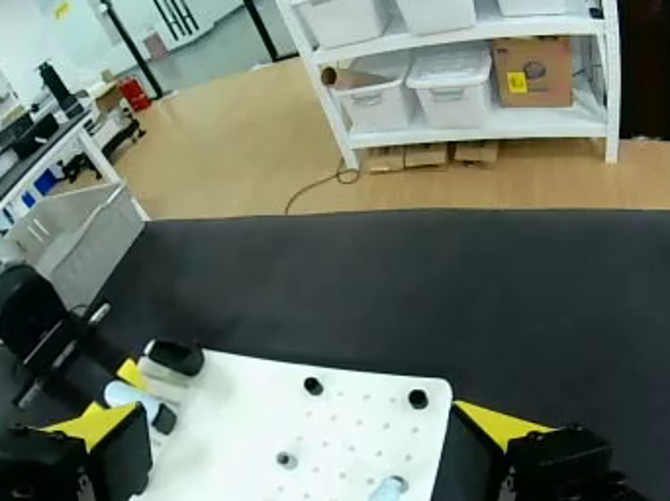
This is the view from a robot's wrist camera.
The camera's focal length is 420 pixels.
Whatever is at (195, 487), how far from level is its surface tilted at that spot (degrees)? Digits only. 0
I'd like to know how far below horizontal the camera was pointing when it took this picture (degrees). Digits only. 42
